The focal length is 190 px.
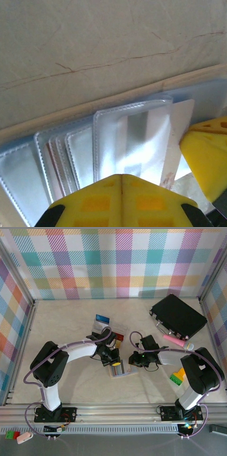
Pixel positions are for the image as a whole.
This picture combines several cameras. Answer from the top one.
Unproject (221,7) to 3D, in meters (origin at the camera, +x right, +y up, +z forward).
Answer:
(0.060, 0.059, 0.101)

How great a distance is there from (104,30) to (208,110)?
10.3cm

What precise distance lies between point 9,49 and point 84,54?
27 mm

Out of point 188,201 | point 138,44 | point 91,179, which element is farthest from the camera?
point 91,179

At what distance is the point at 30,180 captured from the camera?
92 millimetres

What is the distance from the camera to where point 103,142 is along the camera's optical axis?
0.10 meters

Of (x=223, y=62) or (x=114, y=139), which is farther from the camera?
(x=223, y=62)

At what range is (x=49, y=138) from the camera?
86 millimetres

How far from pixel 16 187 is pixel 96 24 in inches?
3.27

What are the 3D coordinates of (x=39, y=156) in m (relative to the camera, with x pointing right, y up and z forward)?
(-0.034, -0.020, 0.088)

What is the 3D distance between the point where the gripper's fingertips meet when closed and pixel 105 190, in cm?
2.2

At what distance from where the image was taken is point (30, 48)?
6.7 centimetres

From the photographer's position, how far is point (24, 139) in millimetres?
82

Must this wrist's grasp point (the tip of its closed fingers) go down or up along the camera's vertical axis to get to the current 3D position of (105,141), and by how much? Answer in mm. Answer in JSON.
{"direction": "up", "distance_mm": 20}

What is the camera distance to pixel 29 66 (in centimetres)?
7.0

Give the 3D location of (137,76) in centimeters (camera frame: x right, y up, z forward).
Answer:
(1.2, 1.9, 9.6)

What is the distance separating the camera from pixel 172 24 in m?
0.09

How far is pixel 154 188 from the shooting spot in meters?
0.07

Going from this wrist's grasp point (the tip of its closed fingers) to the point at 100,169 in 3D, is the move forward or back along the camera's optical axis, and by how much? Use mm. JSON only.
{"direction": "forward", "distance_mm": 17}

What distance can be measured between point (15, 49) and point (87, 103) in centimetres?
3.7

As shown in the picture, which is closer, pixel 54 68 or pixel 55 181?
pixel 54 68

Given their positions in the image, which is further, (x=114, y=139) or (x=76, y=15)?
(x=114, y=139)

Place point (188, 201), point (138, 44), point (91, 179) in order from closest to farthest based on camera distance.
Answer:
point (188, 201) < point (138, 44) < point (91, 179)

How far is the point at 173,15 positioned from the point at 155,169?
0.329ft

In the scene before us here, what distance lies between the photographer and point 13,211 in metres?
0.10

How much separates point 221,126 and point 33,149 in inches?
4.78

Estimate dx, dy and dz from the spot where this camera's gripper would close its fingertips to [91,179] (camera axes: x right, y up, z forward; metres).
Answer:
(-0.018, -0.004, 0.018)
